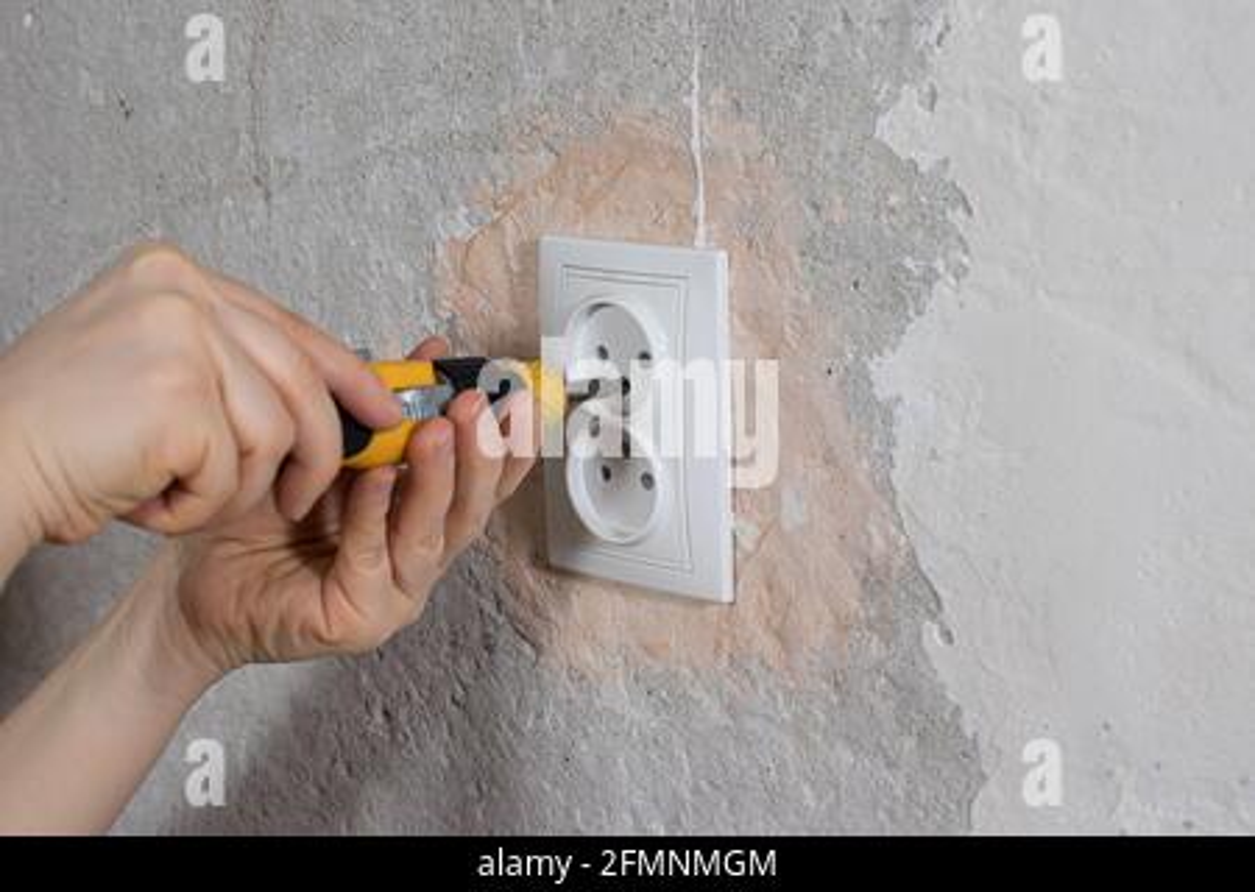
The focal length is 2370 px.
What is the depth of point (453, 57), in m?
0.808
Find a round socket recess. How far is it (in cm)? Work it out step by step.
Position in the image: (614, 483)
Endpoints: (592, 422), (634, 542)
Apparent size = √((634 - 592)² + (542 - 422)²) = 127 px
Actual size ≈ 4.2 cm
Depth = focal length × actual size / apparent size = 2370 × 4.2 / 127 = 78.4 cm
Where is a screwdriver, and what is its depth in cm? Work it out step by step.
Position in the image: (436, 400)
Endpoints: (344, 430), (559, 374)
Apparent size = √((559 - 344)² + (430 - 374)²) = 222 px
Actual size ≈ 6.8 cm
Depth = focal length × actual size / apparent size = 2370 × 6.8 / 222 = 72.6 cm
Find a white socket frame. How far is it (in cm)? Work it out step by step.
Position in the image: (684, 478)
Endpoints: (631, 243), (667, 592)
Apparent size = √((667 - 631)² + (592 - 243)²) = 351 px
Actual size ≈ 11.4 cm
Depth = focal length × actual size / apparent size = 2370 × 11.4 / 351 = 77.0 cm
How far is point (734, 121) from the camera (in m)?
0.741
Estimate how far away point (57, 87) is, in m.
0.970
